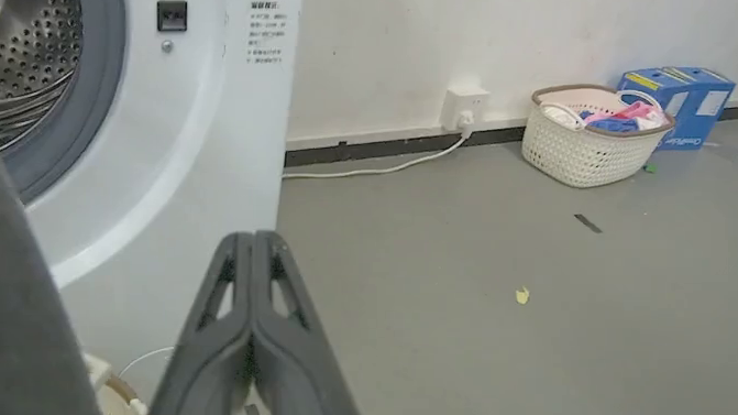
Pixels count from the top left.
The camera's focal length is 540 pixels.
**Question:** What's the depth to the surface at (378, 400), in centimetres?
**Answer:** 72.0 centimetres or so.

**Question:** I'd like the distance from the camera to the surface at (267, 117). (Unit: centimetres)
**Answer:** Roughly 43.5 centimetres from the viewpoint.

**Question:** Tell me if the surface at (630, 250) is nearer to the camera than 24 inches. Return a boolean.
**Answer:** false

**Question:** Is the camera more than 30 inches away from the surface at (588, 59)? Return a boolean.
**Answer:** true

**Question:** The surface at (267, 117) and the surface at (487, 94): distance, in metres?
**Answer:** Best guess: 0.957 metres.

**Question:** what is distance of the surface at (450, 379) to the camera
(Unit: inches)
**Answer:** About 30.6 inches from the camera.

